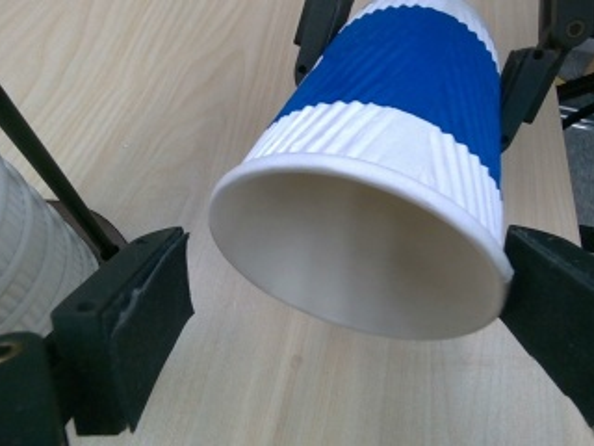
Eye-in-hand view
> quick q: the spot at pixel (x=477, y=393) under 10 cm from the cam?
no
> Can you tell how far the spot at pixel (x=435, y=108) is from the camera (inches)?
3.6
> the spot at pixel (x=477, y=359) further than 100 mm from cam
yes
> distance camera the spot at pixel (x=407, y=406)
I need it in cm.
18.3
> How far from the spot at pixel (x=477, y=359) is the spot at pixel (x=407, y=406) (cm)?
4.4
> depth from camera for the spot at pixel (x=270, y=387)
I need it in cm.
18.3
